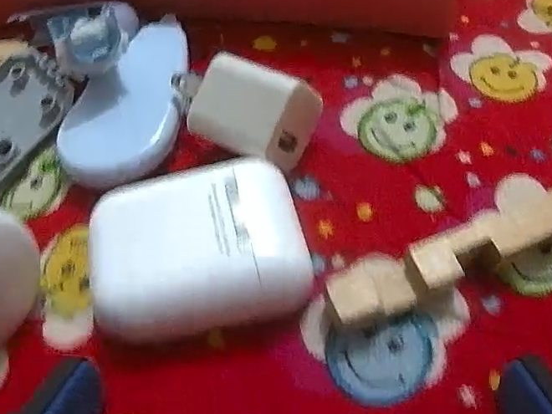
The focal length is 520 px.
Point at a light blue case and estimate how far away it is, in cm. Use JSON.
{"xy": [122, 123], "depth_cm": 15.4}
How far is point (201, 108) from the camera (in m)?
0.14
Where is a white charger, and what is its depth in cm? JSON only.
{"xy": [247, 108], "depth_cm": 13.9}
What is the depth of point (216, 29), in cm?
19.9
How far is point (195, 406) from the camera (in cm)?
11.4
